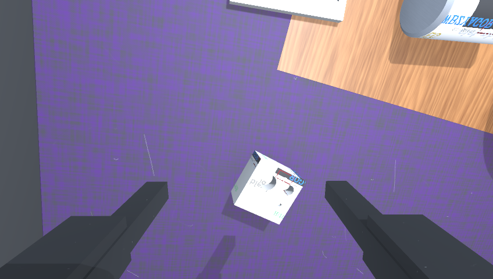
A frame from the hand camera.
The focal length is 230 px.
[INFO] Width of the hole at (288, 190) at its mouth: 1.3 cm
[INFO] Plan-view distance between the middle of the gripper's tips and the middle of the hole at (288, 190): 8.8 cm
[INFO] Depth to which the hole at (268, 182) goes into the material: 1.5 cm
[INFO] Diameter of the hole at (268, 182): 1.9 cm
